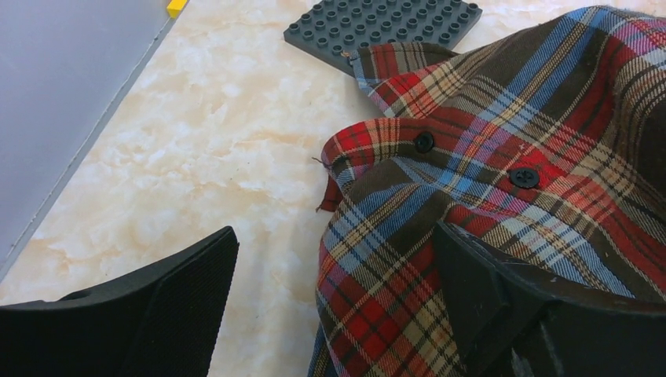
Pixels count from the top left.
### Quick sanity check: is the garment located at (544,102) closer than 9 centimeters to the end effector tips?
no

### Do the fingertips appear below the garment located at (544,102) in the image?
yes

